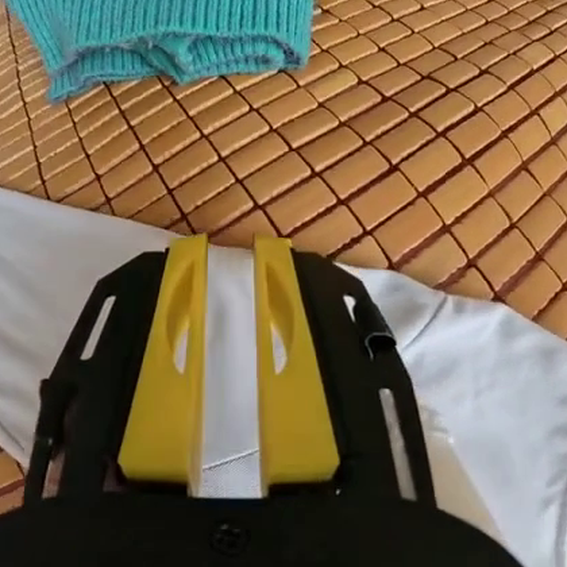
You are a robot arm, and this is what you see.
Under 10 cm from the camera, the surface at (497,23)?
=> Nope
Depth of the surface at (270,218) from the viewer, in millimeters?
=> ~232 mm
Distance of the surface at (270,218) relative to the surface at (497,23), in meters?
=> ~0.308 m
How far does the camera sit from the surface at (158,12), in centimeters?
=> ~21.1 cm
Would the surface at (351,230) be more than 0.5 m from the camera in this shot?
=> Nope
